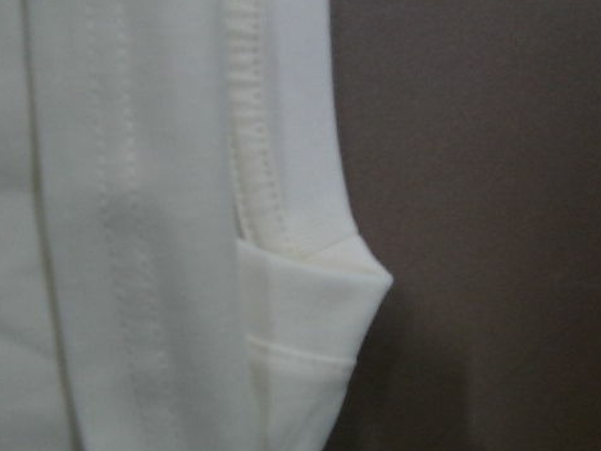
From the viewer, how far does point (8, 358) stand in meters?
0.129

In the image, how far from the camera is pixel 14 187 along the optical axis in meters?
0.131

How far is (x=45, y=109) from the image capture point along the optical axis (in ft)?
0.432

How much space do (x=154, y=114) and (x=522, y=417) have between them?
0.420 ft

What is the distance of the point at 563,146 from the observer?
17.0 centimetres

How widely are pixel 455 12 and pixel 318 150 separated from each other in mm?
57

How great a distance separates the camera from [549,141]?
0.169 metres

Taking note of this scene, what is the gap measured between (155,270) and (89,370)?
0.026m

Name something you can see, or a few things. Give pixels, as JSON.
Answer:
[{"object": "stitched band", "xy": [253, 187]}]

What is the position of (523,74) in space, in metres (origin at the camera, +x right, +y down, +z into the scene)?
(0.064, -0.043, 0.167)

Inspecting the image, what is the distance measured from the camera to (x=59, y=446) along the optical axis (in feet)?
0.433

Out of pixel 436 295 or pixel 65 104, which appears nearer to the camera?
pixel 65 104

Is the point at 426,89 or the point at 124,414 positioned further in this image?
the point at 426,89

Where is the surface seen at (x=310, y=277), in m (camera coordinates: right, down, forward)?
(0.003, 0.013, 0.142)

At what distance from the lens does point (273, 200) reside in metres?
0.144

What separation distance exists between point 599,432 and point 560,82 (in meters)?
0.106

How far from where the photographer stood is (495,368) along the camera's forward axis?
0.533 feet
